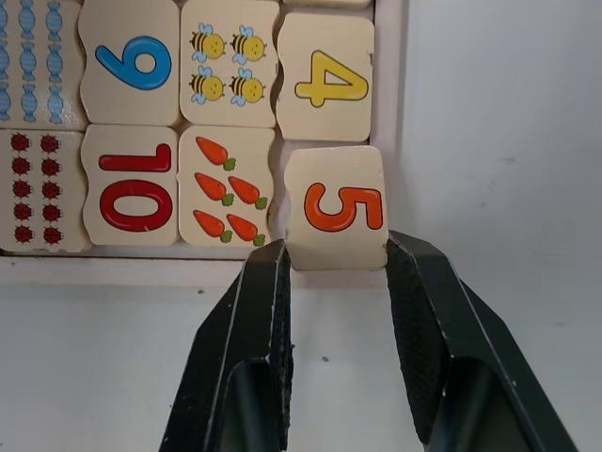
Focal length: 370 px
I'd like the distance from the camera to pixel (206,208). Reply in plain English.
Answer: Its depth is about 10.9 centimetres.
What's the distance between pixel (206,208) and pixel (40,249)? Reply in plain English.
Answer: Looks like 5.3 centimetres.
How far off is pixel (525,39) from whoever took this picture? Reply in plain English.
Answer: Roughly 10.7 centimetres.
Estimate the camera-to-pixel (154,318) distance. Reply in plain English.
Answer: 11.8 centimetres.
